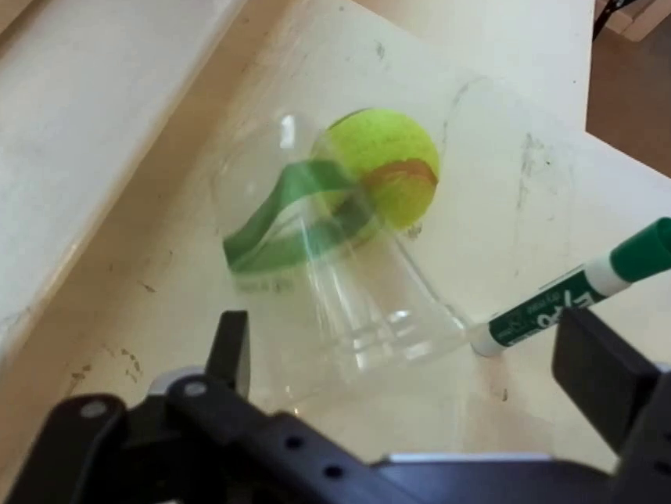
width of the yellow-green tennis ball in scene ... 2.2 in
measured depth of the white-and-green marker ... 8.1 in
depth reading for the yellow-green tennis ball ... 10.1 in
